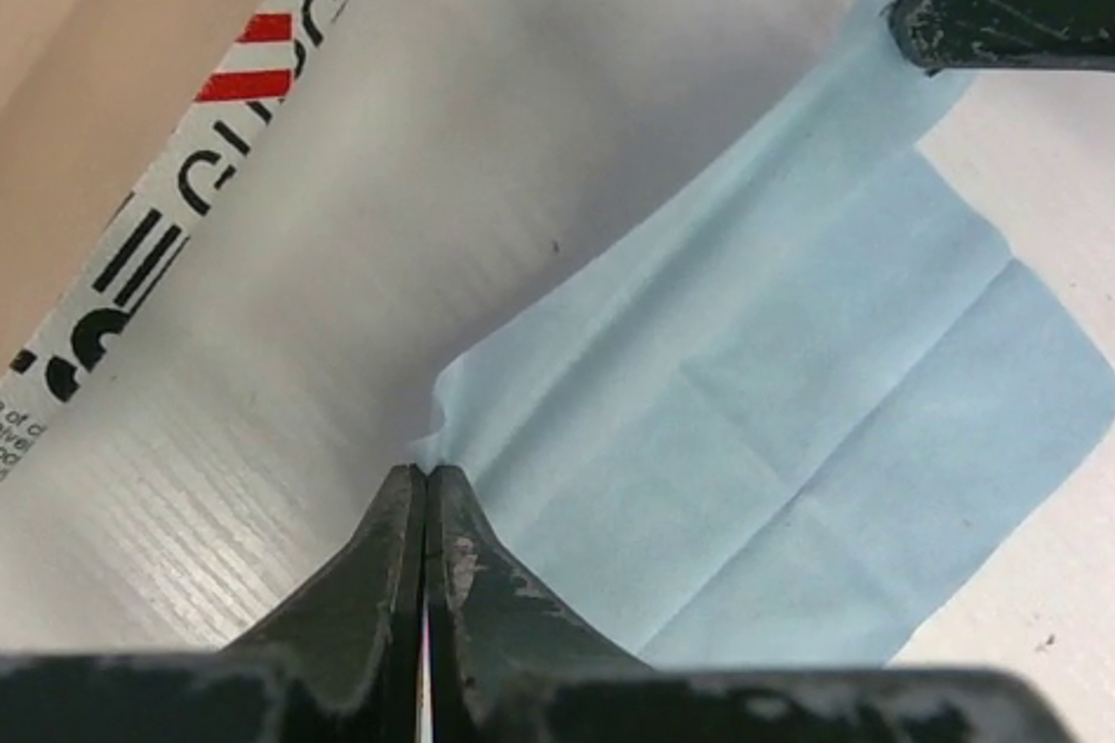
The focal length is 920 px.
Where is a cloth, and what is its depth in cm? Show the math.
Position in the image: (779, 443)
Opposite edges: (659, 210), (981, 562)
Apparent size = √((981 − 659)² + (562 − 210)²) = 477 px
Actual size ≈ 9.8 cm
Depth = focal length × actual size ÷ apparent size = 920 × 9.8 ÷ 477 = 18.9 cm
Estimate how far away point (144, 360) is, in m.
0.175
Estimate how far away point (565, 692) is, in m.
0.034
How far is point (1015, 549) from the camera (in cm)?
18.6
